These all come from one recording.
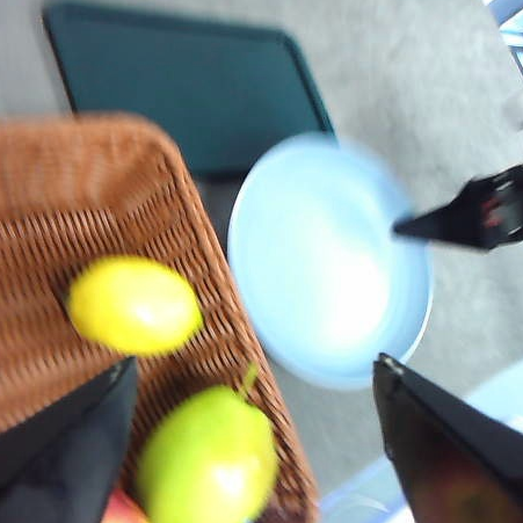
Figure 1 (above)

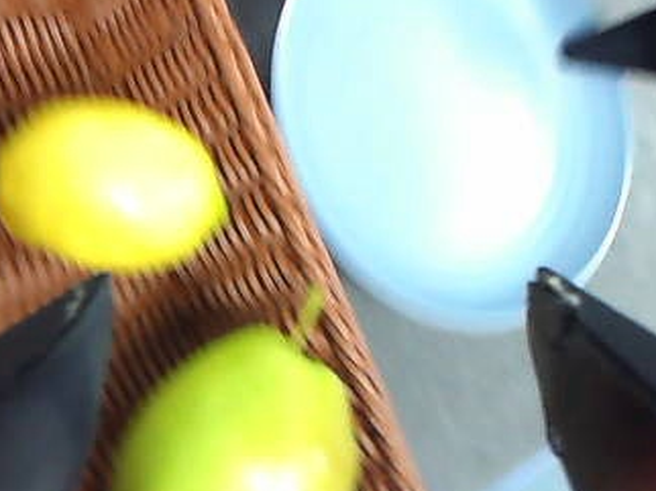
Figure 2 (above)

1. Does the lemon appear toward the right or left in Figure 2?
left
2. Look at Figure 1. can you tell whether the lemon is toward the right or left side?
left
